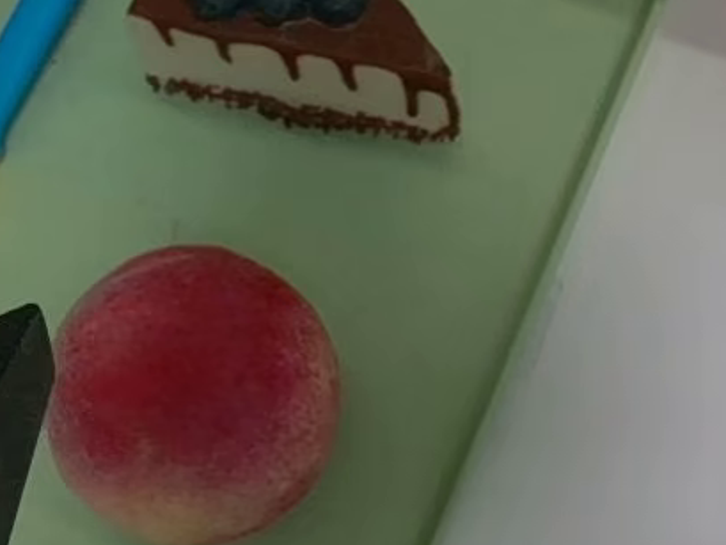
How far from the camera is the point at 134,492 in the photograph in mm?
259

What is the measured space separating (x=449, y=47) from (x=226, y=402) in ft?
0.49

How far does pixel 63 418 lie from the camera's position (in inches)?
10.19

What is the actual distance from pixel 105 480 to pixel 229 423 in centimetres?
3.1

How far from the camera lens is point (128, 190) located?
351 millimetres

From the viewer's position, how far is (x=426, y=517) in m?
0.31

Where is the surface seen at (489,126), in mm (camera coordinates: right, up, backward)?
(38, 42, -347)

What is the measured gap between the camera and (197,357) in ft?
0.84

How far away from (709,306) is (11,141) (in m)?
0.21

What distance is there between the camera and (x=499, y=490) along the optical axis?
311mm

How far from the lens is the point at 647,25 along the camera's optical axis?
347 mm

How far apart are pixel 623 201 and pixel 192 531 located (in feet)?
0.52

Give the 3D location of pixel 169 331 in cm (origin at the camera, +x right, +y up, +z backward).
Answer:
(-4.3, -1.4, -25.8)

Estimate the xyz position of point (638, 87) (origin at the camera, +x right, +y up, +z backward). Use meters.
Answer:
(0.082, 0.054, -0.349)

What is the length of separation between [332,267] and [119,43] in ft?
0.33

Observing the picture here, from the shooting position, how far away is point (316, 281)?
0.34 meters

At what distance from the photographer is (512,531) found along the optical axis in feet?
1.01
